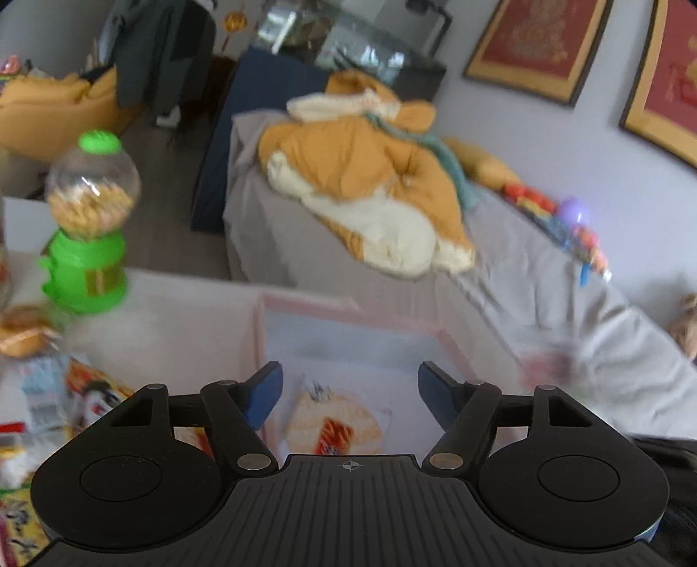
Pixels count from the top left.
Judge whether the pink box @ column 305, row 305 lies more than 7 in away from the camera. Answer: yep
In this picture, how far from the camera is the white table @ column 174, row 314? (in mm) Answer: 268 mm
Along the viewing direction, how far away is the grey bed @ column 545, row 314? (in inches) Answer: 30.5 in
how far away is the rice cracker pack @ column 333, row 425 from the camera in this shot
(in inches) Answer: 9.5 in
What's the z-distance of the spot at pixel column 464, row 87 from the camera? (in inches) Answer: 53.3 in
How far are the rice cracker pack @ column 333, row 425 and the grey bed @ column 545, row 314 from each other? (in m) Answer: 0.763 m
